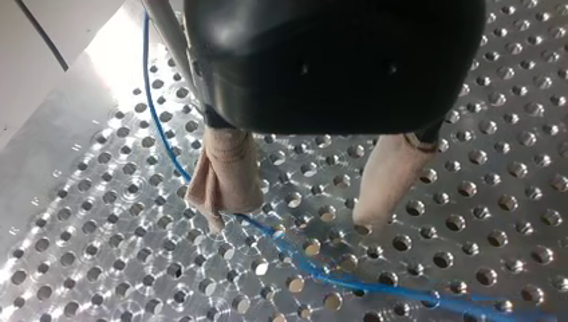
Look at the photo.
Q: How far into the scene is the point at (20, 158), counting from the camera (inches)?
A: 10 in
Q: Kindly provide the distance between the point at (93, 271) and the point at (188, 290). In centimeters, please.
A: 6 cm
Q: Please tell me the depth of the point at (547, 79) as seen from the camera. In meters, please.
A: 0.23 m
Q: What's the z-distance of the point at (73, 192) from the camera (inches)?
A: 10 in
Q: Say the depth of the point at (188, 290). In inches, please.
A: 8 in
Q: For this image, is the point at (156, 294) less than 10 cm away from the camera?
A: no
